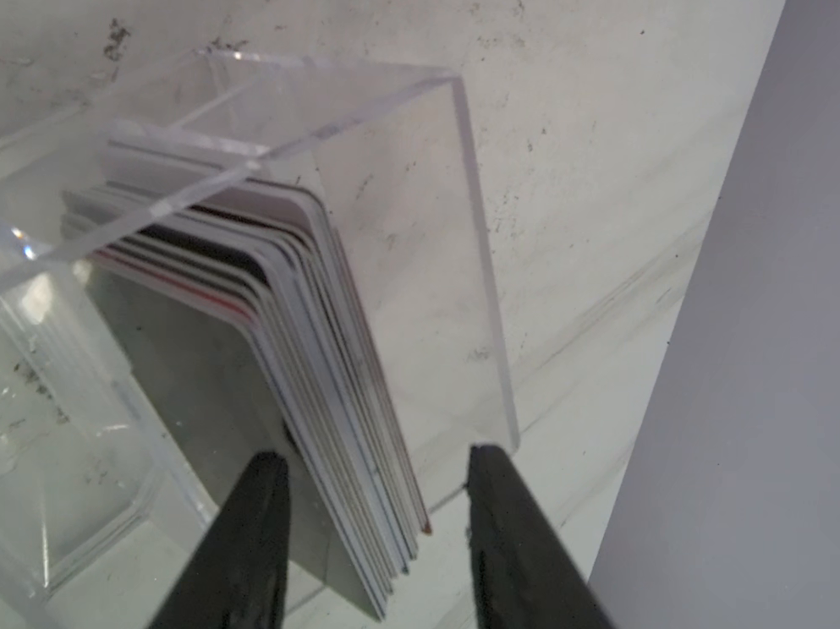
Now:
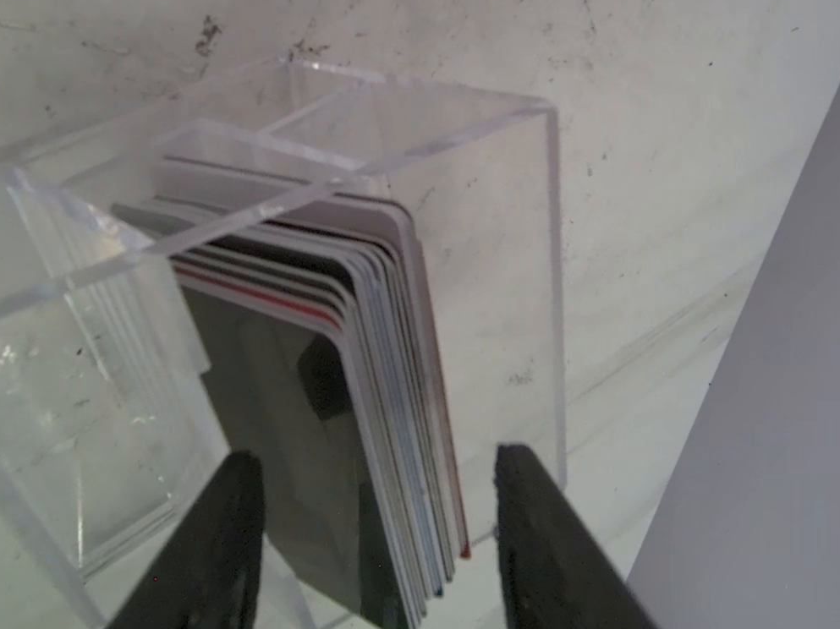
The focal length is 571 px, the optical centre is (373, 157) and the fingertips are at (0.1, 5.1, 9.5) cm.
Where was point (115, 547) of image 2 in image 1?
[72, 562]
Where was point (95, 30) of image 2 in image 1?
out of view
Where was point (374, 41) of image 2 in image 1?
[295, 32]
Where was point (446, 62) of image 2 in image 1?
[372, 49]
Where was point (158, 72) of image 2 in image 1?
[66, 80]
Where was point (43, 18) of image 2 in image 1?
out of view
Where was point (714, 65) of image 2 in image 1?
[646, 34]
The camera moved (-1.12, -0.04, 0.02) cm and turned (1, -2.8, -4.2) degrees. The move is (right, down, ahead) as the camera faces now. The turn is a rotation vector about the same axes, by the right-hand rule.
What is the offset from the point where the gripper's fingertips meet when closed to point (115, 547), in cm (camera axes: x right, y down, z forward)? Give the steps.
Match in image 1: (72, 562)
Lens distortion: small
With the camera's turn undone = (72, 562) rotated by (-1, 2.8, 4.2) degrees = (75, 545)
Parallax in x = 75 − 115 = -40 px
Pixels from centre = 75 − 373 = -298 px
Depth = (focal length × move right − pixels from centre × move ahead) ÷ parallax = (571 × (-1.12) − (-298) × 0.02) ÷ (-40) = (-639.52 − (-5.96)) ÷ (-40) = -633.56 ÷ (-40) = 15.8 cm
Right of the camera ≈ -7.2 cm
Down from the camera ≈ 10.1 cm
Offset = (right, down, depth) − fingertips = (-7.2, 10.1, 15.8) − (0.1, 5.1, 9.5) = (-7.3, 5.0, 6.3) cm
Between the fingers? no
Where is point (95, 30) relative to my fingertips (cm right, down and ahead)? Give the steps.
Match in image 1: out of view, so can't triangulate
Depth by eye ≈ 11.4 cm
Right of the camera = (x − centre x) × depth ÷ focal length = (95 − 373) × 11.4 ÷ 571 = -5.6 cm
Down from the camera = (y − centre y) × depth ÷ focal length = (30 − 157) × 11.4 ÷ 571 = -2.5 cm
Offset = (right, down, depth) − fingertips = (-5.6, -2.5, 11.4) − (0.1, 5.1, 9.5) = (-5.7, -7.6, 1.9) cm
Between the fingers? no
